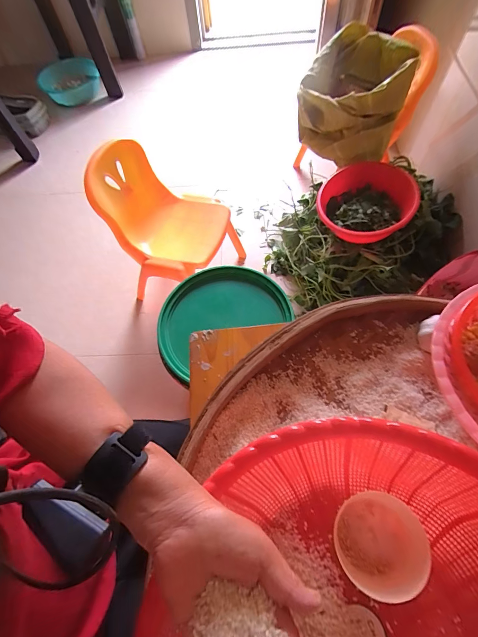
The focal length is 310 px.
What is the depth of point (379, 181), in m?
0.99
